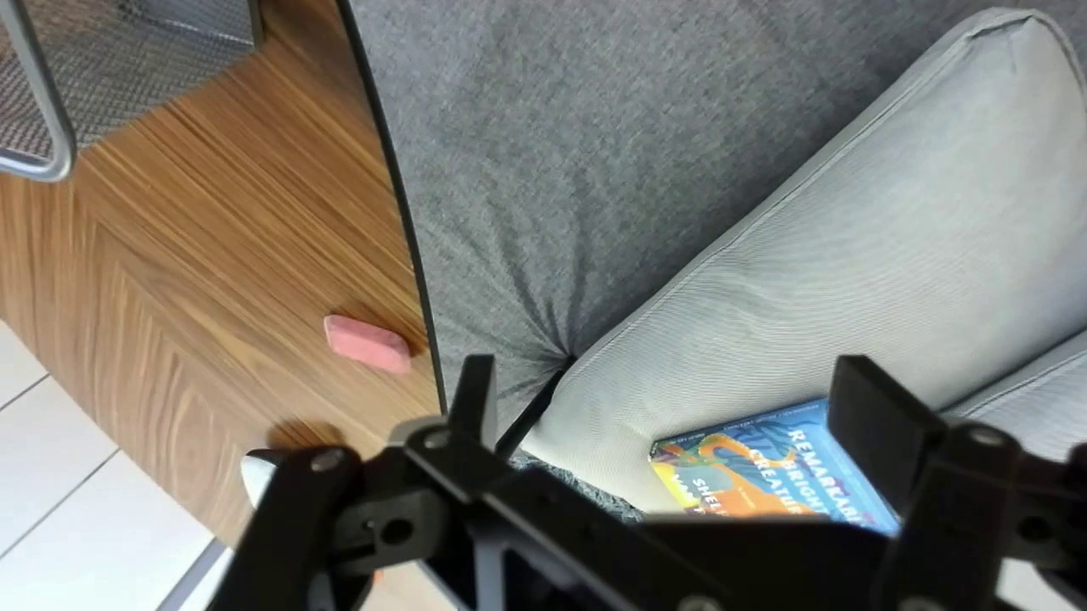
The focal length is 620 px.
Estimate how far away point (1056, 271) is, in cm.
52.4
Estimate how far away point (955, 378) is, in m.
0.609
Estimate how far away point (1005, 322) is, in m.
0.559
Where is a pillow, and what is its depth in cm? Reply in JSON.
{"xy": [765, 339], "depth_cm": 63.4}
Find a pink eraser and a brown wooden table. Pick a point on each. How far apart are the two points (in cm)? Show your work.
Pink eraser: pixel (366, 344), depth ≈ 34.1 cm
Brown wooden table: pixel (213, 246), depth ≈ 34.9 cm
Difference across the image ≈ 10.3 cm
Depth difference = 34.9 - 34.1 = 0.8 cm
Distance = √(difference across the image² + depth difference²) = √(10.3² + 0.8²) = 10.3 cm
